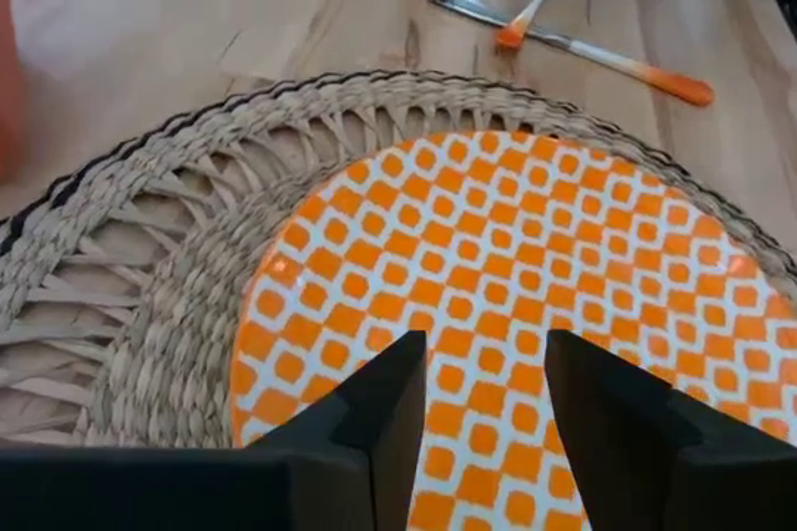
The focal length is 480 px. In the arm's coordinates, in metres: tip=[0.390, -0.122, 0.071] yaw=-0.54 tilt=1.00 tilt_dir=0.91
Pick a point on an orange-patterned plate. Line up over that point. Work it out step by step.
Orange-patterned plate: pixel (484, 238)
Going straight down, the gripper lands at: (440, 436)
Gap right in the image ≈ 0.018 m
Gap up in the image ≈ 0.085 m
Image right, in the arm's axes = (cos(yaw), sin(yaw)) = (cos(-0.54), sin(-0.54)) = (0.858, -0.514)
Image up, in the arm's axes = (-sin(yaw), cos(yaw)) = (0.514, 0.858)
Move = gap right × image right + gap up × image up = 0.018 × (0.858, -0.514) + 0.085 × (0.514, 0.858) = (0.059, 0.064) m
New position = tip + move = (0.390, -0.122) + (0.059, 0.064) = (0.449, -0.058) m
Distance to move = √(0.059² + 0.064²) = 0.087 m
Lined up already (within 0.02 m)? 0.087 ≥ 0.02, so no
